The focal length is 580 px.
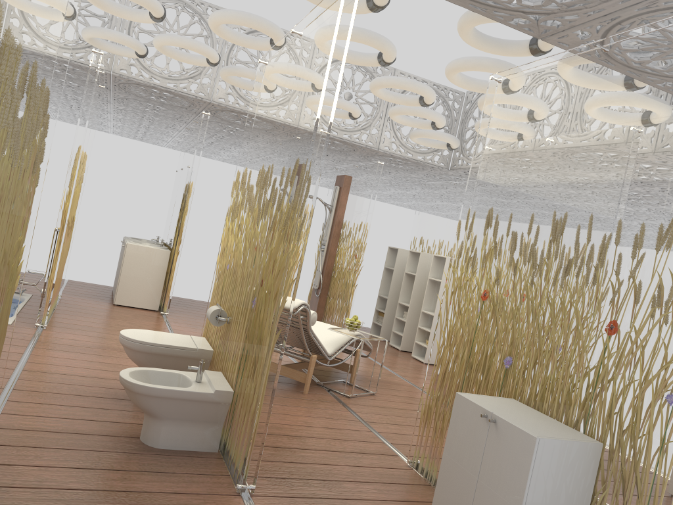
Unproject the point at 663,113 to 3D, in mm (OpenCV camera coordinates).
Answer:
(1410, -599, 2513)

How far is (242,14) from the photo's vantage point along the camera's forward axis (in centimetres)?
497

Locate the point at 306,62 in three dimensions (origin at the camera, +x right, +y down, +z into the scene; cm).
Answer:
(-17, -106, 324)

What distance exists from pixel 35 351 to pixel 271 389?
8.64 feet

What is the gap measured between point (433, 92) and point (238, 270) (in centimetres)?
328

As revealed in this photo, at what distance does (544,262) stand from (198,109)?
254 inches

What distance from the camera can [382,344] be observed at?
28.6ft

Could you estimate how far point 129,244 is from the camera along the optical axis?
7.28m

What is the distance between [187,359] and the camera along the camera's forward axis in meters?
3.96

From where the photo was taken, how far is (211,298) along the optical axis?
4.47 metres

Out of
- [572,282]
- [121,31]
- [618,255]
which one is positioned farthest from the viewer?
[121,31]

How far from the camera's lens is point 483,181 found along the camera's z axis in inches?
143

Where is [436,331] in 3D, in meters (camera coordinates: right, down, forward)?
(0.65, 0.51, 3.81)

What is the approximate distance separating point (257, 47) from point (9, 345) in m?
3.74

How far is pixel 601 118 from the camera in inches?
112

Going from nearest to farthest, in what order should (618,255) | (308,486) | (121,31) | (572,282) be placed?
(618,255) < (572,282) < (308,486) < (121,31)

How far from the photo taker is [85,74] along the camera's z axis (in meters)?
7.56

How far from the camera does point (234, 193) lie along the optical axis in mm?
4400

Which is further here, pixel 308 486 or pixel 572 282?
pixel 308 486

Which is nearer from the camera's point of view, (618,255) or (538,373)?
(618,255)

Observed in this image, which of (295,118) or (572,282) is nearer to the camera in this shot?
(572,282)

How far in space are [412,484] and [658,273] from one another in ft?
6.32

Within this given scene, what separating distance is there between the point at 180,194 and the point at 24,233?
5.20 m
